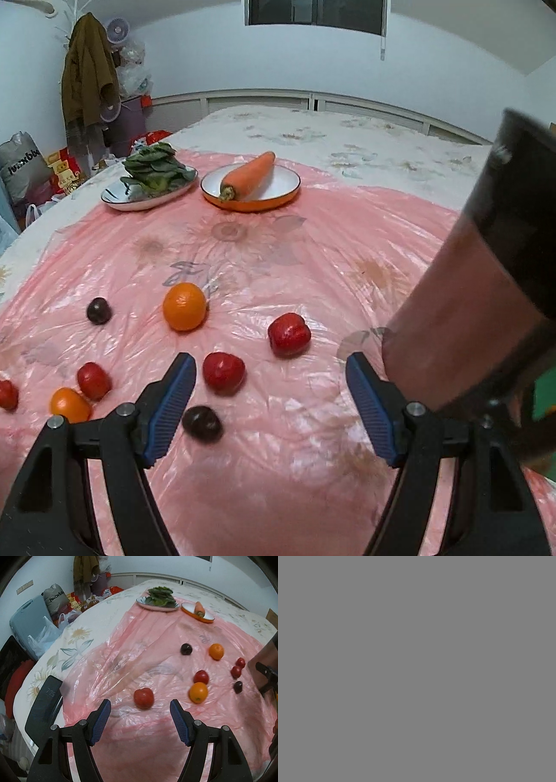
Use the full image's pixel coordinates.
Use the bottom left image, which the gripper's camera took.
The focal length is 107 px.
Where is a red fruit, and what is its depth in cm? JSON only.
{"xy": [143, 698], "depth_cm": 15.2}
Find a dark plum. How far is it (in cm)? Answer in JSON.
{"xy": [186, 649], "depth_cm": 22.2}
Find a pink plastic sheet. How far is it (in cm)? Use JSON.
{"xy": [156, 747], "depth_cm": 12.2}
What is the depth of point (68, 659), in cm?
21.2
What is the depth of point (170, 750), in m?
0.12
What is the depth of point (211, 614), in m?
0.38
